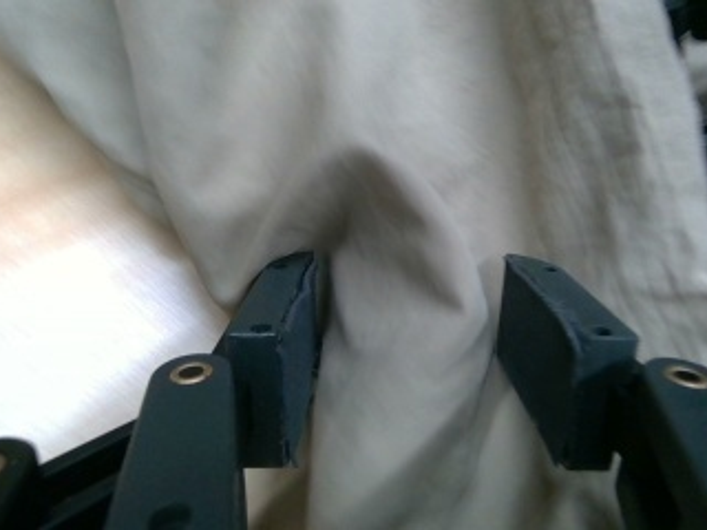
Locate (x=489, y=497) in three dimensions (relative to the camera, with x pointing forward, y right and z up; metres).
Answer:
(0.087, 0.025, -0.043)

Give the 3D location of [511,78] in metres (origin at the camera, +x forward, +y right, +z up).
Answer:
(0.104, 0.035, 0.041)

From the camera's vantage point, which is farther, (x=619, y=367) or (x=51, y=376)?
(x=51, y=376)

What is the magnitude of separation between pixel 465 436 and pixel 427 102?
6.8cm

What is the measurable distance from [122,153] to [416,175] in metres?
0.063

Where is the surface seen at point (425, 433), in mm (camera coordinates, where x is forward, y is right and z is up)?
(85, 13, -30)

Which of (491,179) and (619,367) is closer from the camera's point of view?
(619,367)

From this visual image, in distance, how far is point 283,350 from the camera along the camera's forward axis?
0.237ft

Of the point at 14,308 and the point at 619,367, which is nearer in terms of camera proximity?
the point at 619,367

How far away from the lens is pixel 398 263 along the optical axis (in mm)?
93

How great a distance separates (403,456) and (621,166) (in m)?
0.067

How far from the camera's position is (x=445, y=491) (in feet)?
0.285

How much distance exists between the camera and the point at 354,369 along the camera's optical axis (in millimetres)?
91

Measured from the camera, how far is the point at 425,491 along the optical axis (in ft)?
0.280

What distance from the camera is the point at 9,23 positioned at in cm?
11.9

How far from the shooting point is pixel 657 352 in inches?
3.37

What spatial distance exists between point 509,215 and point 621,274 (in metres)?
0.026

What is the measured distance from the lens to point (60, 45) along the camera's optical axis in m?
0.102

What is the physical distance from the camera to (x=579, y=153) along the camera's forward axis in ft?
0.308

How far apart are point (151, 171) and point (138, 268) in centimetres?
2.6

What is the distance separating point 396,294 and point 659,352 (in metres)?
0.049
